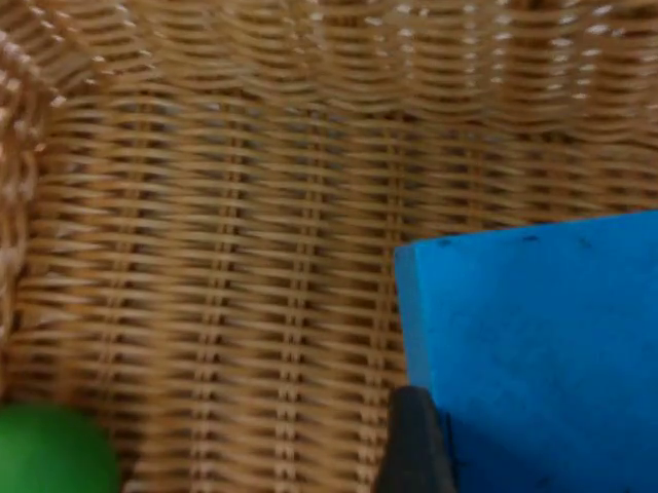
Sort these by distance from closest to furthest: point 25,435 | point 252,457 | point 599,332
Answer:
point 599,332, point 25,435, point 252,457

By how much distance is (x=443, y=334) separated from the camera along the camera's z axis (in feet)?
0.381

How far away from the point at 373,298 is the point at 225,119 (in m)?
0.073

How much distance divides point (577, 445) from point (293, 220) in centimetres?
10.9

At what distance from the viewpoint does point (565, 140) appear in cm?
19.3

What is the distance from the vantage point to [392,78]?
188 millimetres

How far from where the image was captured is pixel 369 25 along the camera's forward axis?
174mm

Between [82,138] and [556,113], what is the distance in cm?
14.6

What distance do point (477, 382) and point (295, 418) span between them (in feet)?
0.280

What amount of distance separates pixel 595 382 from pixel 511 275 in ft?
0.078

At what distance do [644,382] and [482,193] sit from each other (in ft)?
0.300

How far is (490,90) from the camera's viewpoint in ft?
0.612

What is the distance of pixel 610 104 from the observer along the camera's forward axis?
18.5cm

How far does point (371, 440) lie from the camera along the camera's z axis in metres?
0.184

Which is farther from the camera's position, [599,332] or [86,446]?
[86,446]

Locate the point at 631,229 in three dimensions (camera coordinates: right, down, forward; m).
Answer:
(0.056, -0.007, 0.117)

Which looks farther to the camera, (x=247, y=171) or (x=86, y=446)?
(x=247, y=171)

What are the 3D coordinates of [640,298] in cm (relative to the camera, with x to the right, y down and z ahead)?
(5.6, 0.6, 11.4)

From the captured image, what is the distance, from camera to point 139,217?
7.67 inches

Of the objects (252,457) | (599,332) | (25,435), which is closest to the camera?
(599,332)

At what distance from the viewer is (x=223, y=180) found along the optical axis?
195 mm

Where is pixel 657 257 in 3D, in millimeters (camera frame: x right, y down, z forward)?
(60, -1, 115)
